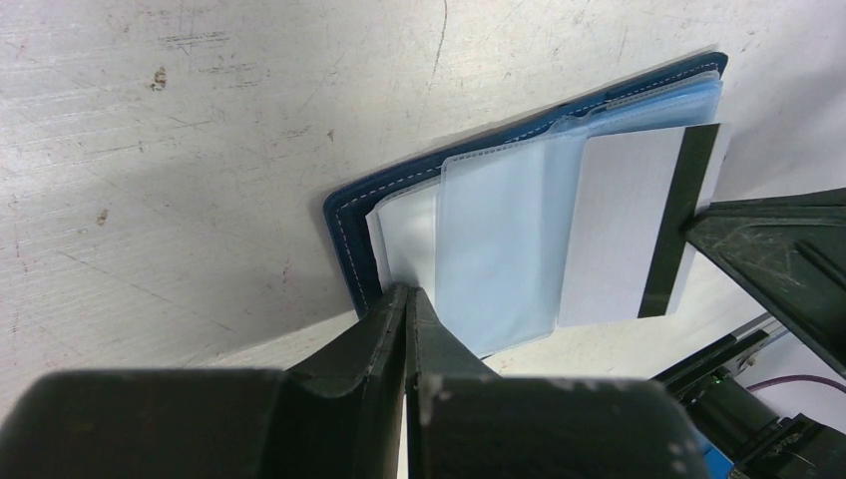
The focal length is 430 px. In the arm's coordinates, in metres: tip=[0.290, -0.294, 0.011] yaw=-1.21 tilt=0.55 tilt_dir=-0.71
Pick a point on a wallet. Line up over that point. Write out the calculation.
Wallet: pixel (495, 199)
Where the gripper would land: (399, 285)
Error right in the image ≈ 0.032 m
Error up in the image ≈ 0.030 m
Image right, in the arm's axes = (cos(yaw), sin(yaw)) = (cos(-1.21), sin(-1.21)) = (0.353, -0.936)
Image up, in the arm's axes = (-sin(yaw), cos(yaw)) = (0.936, 0.353)
Move = error right × image right + error up × image up = 0.032 × (0.353, -0.936) + 0.030 × (0.936, 0.353) = (0.039, -0.019) m
Target = tip + move = (0.290, -0.294) + (0.039, -0.019) = (0.329, -0.313) m
Distance to move = √(0.039² + (-0.019)²) = 0.043 m
Lined up before the move (within 0.02 m)? 0.043 ≥ 0.02, so no
